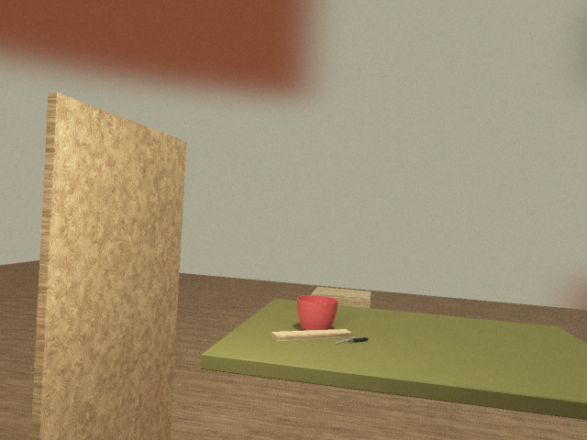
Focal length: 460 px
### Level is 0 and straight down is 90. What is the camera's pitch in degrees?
1 deg

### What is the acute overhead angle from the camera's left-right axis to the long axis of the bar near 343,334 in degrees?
21 deg

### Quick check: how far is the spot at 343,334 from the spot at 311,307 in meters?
0.097 metres

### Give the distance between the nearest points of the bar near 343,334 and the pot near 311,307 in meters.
0.025 metres

